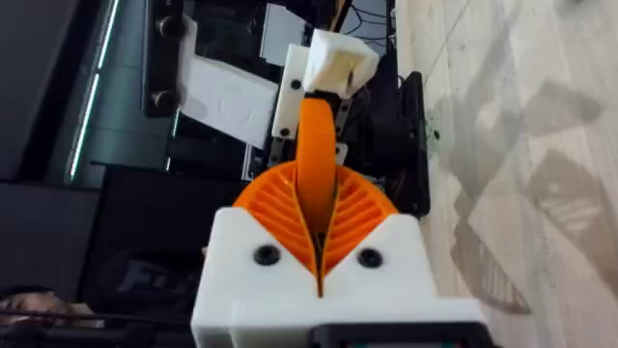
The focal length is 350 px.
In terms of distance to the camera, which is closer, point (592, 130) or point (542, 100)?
point (592, 130)

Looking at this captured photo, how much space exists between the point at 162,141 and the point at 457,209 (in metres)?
1.459

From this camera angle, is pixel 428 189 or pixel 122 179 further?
pixel 122 179

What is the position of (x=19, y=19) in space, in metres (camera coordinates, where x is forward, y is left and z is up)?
(1.253, 1.042, 0.531)

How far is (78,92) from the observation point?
148.3 cm

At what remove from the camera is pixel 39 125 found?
1178 mm

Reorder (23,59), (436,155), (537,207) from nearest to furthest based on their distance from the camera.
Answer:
(537,207) → (436,155) → (23,59)

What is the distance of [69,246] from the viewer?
976mm

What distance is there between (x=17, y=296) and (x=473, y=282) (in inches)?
34.52

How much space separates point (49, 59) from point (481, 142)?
4.788 feet

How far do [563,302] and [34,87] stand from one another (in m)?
1.520

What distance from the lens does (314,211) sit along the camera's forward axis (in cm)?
17.1

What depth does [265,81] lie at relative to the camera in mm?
313

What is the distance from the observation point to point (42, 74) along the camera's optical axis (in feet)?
3.996

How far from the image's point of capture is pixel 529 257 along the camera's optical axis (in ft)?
0.851

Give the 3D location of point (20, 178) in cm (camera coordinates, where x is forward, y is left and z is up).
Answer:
(108.6, 90.1, -2.8)

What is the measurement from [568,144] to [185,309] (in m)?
0.800

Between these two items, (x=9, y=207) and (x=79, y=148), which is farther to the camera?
(x=79, y=148)

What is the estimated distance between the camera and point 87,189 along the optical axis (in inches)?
40.45

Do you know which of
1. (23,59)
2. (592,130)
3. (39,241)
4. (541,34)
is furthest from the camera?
(23,59)

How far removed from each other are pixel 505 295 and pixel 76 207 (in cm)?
110.1

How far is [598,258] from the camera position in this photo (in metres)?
0.210

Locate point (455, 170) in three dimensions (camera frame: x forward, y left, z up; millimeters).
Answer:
(369, -149, -1)
